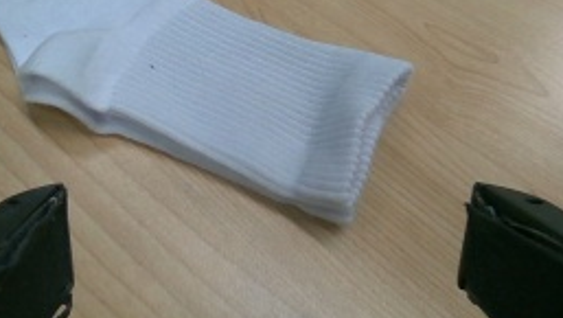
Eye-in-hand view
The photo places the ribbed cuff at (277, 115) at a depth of 19 cm.
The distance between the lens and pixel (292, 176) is 18 cm.
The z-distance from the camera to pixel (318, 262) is 17 cm.
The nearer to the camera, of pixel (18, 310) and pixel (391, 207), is pixel (18, 310).
